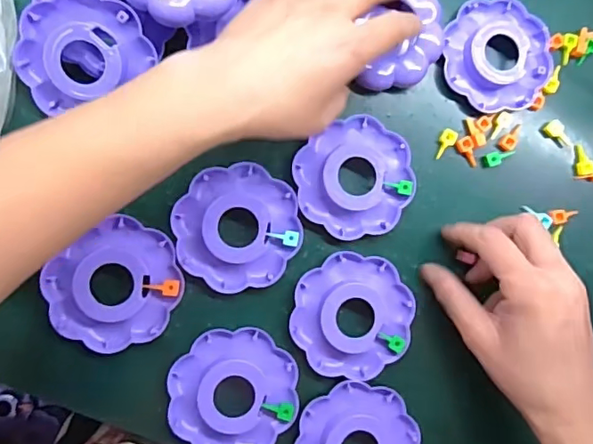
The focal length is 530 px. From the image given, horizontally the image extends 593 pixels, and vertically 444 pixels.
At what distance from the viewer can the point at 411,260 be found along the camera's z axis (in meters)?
0.391

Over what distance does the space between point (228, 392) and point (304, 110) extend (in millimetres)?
195

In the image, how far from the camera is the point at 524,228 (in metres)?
0.350

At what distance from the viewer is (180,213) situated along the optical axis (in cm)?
36.1

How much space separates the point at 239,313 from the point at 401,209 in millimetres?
137

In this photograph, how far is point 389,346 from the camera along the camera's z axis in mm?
378

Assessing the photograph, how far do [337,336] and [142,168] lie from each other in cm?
18.6

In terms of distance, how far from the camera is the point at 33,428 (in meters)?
0.970

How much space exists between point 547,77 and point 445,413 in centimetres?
26.4

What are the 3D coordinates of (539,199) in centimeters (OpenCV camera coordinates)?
(18.7, -1.8, 40.3)

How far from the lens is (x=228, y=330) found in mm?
366

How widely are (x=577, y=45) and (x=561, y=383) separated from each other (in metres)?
0.254

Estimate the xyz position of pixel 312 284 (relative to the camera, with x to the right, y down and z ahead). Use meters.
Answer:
(0.012, 0.043, 0.375)

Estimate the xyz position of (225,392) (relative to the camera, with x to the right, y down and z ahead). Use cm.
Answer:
(-4.6, 11.2, 36.1)

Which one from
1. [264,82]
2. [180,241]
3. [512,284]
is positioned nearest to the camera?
[264,82]

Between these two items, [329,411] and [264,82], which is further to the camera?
[329,411]

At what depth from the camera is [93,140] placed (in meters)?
0.246

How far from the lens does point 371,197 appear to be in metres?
0.369

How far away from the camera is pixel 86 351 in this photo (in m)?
0.355

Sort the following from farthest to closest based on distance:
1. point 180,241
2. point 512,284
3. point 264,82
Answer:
point 180,241, point 512,284, point 264,82

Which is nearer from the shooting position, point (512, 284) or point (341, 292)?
point (512, 284)

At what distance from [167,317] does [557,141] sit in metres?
0.318

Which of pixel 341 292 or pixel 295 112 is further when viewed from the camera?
pixel 341 292
